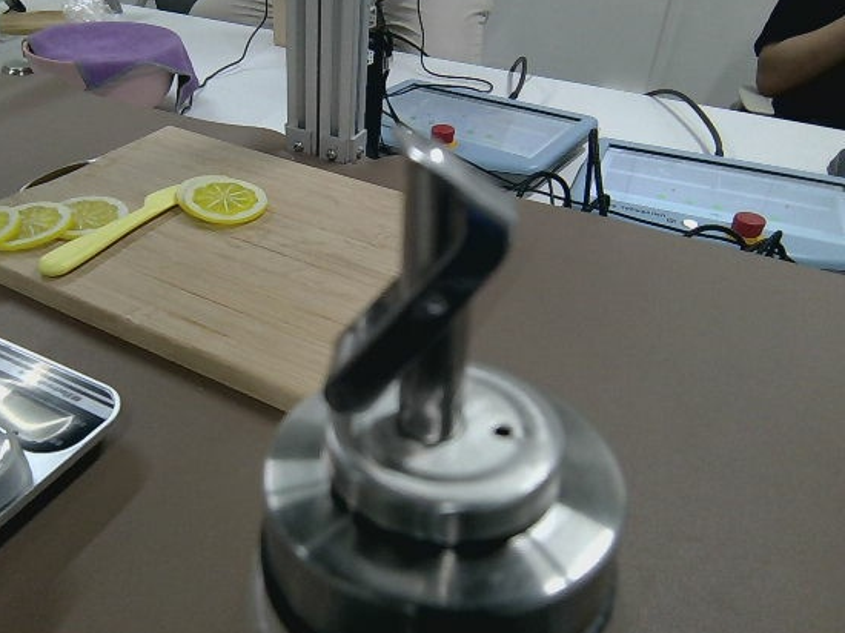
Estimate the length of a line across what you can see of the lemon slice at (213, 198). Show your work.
Physical size: about 6.3 cm
Edges: (178, 195), (267, 205)
Apparent size = sqrt((267 - 178)^2 + (205 - 195)^2) = 90 px
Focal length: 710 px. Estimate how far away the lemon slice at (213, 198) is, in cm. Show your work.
Depth = focal length * physical size / apparent size = 710 * 6.3 / 90 = 49.7 cm
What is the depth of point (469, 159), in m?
0.820
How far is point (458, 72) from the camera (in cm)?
118.8
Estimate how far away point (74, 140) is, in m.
0.642
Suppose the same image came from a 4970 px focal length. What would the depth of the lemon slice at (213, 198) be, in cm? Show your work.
Depth = focal length * physical size / apparent size = 4970 * 6.3 / 90 = 347.9 cm
